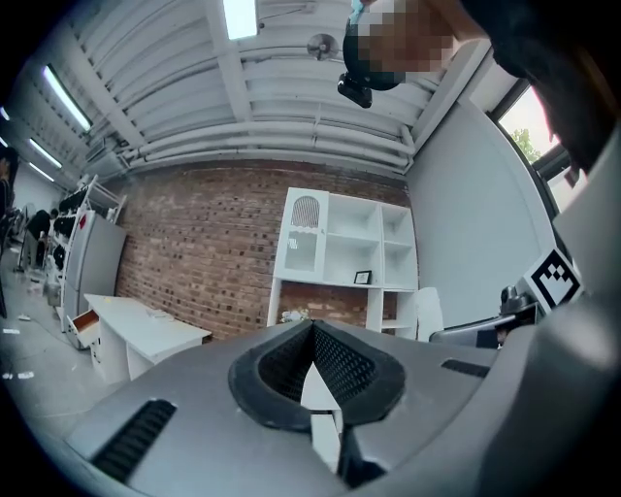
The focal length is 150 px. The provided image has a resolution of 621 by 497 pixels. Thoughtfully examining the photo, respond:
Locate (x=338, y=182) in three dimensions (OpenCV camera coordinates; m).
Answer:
(0.279, -0.702, 1.465)

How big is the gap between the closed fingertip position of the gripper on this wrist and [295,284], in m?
1.081

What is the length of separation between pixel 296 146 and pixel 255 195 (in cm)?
66.4

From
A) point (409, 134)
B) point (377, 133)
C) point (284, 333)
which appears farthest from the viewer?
point (377, 133)

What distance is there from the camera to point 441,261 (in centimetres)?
104.2

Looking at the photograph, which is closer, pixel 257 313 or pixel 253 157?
pixel 257 313

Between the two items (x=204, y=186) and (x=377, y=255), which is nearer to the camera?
(x=377, y=255)

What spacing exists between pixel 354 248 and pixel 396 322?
0.690m

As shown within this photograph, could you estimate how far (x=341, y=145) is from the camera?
1229 millimetres

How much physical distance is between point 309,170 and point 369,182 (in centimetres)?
68.5

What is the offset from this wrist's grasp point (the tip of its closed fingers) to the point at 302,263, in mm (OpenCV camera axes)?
(-67, 43, 778)

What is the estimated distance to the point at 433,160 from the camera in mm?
1124

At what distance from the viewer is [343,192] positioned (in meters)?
1.431

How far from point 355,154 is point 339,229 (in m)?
0.861

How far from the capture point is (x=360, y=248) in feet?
3.842

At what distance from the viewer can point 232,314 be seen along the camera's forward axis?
1047 mm

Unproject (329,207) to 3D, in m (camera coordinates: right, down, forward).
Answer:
(0.146, -0.338, 1.185)

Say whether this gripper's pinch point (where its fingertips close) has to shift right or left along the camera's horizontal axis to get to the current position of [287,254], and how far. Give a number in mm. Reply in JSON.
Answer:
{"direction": "left", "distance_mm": 158}

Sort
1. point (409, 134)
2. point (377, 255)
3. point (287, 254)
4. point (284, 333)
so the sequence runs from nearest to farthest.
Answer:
point (284, 333) → point (287, 254) → point (377, 255) → point (409, 134)

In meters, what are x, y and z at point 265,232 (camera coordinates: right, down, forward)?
(-0.410, -0.136, 1.253)

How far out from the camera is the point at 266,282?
114.1 centimetres

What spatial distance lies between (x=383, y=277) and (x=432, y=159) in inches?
54.72

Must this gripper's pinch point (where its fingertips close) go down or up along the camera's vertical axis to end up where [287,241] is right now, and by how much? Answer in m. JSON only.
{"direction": "up", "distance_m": 0.096}

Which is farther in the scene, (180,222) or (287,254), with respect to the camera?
(180,222)

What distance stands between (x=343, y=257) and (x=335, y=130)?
44.21 inches

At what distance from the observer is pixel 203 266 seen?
112.5 cm

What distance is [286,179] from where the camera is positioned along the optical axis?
1.426 m
